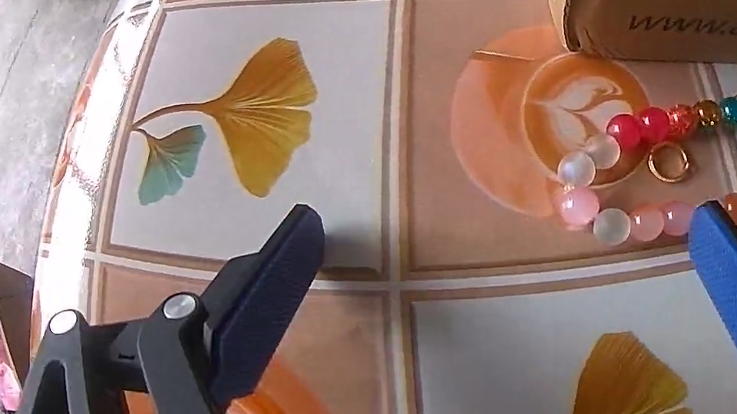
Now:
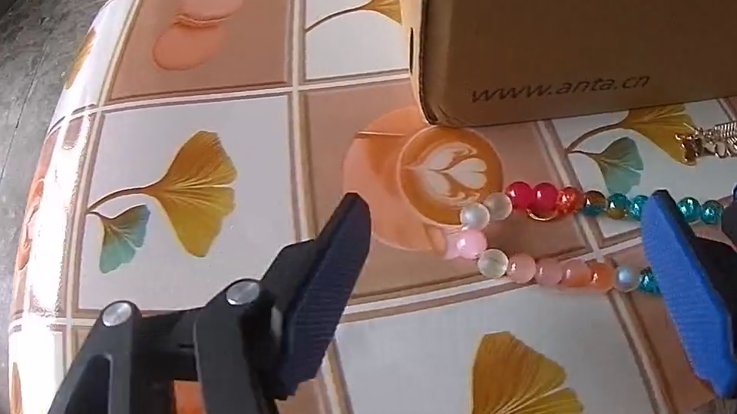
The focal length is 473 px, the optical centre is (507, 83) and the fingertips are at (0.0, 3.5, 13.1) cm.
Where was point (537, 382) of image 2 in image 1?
[652, 399]
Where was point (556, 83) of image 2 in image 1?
[731, 21]
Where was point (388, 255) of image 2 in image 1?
[500, 217]
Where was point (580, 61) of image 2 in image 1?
out of view
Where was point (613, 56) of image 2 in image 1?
out of view
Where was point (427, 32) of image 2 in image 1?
out of view
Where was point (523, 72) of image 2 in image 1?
out of view
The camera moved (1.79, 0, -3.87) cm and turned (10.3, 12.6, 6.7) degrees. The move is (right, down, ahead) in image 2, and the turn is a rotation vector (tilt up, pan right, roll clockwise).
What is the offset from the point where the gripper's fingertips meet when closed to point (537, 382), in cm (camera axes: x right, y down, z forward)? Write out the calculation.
In image 1: (652, 399)
Lens distortion: large, but it mostly cancels out here
With the camera's turn undone = (652, 399) rotated by (-10.3, -12.6, -6.7) degrees = (600, 501)
Shift in y = 501 - 382 = 119 px
Pixels from centre = 501 - 83 = 418 px
Depth = (focal length × move down - pixels from centre × move ahead) / shift = (473 × 0 - 418 × (-3.87)) / 119 = (0 - (-1617.66)) / 119 = 1617.66 / 119 = 13.6 cm
Right of the camera ≈ 1.0 cm
Down from the camera ≈ 10.1 cm
Offset = (right, down, depth) - fingertips = (1.0, 10.1, 13.6) - (0.0, 3.5, 13.1) = (1.0, 6.6, 0.5) cm
Between the fingers? no
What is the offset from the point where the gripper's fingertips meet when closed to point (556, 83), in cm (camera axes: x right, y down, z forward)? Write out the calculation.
In image 1: (731, 21)
Lens distortion: too large to triangulate
Depth ≈ 18.8 cm
Right of the camera = (x - centre x) × depth / focal length = (556 - 507) × 18.8 / 473 = 1.9 cm
Down from the camera = (y - centre y) × depth / focal length = (83 - 83) × 18.8 / 473 = 0.0 cm
Offset = (right, down, depth) - fingertips = (1.9, 0.0, 18.8) - (0.0, 3.5, 13.1) = (1.9, -3.5, 5.7) cm
Between the fingers? no
